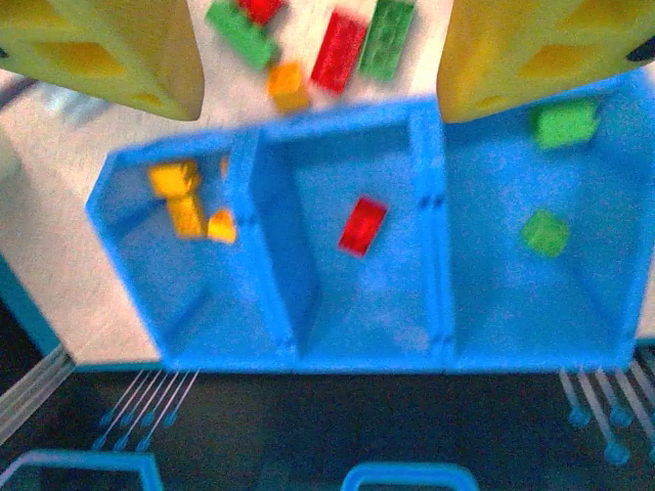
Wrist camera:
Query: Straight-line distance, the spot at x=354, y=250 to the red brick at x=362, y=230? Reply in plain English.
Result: As the crow flies, the spot at x=354, y=250 to the red brick at x=362, y=230 is 0.028 meters.
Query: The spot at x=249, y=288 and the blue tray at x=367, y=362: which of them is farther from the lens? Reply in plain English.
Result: Depth comparison of the spot at x=249, y=288 and the blue tray at x=367, y=362: the farther is the spot at x=249, y=288.
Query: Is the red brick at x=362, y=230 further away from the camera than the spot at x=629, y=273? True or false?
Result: true
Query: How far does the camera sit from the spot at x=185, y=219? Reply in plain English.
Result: The depth at the spot at x=185, y=219 is 0.457 meters.
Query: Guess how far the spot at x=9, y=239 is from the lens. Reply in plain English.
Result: The spot at x=9, y=239 is at a depth of 0.553 meters.
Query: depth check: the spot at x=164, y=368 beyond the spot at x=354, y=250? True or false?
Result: true
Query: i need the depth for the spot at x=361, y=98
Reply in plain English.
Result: The depth at the spot at x=361, y=98 is 0.376 meters.
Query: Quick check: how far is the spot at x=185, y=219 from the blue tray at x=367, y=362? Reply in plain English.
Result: As the crow flies, the spot at x=185, y=219 to the blue tray at x=367, y=362 is 0.258 meters.
